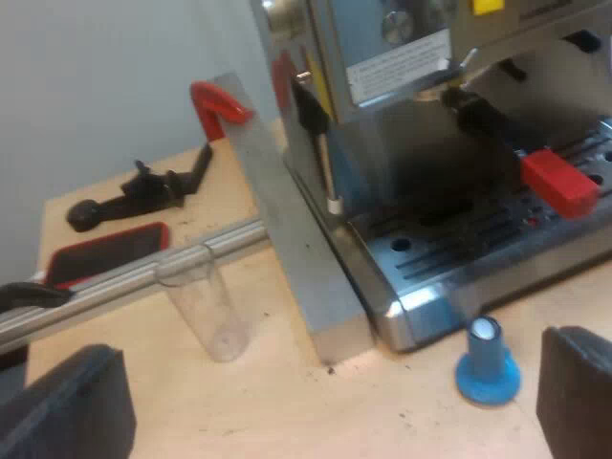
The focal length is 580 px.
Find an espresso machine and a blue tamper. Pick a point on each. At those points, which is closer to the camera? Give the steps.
Espresso machine: pixel (402, 57), depth ~ 36.0 cm
Blue tamper: pixel (488, 366), depth ~ 44.2 cm
Comparison: 36.0 < 44.2
Closer to the camera: espresso machine
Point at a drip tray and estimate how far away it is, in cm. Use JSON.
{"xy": [459, 244], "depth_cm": 51.3}
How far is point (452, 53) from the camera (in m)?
0.370
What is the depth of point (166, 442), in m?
0.502
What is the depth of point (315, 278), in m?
0.534
